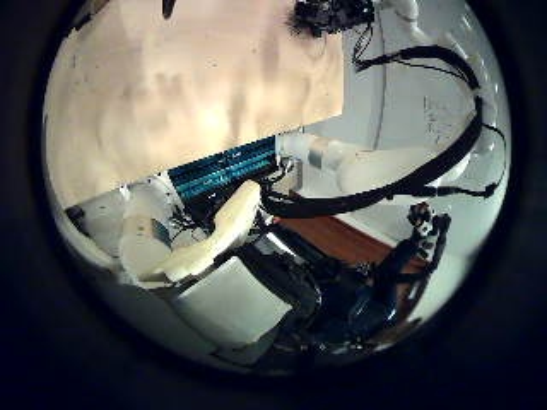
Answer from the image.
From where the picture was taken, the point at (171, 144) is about 202 millimeters away.
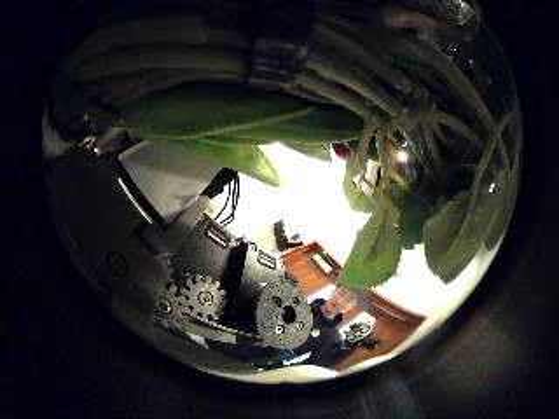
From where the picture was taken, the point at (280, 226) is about 944 millimeters away.
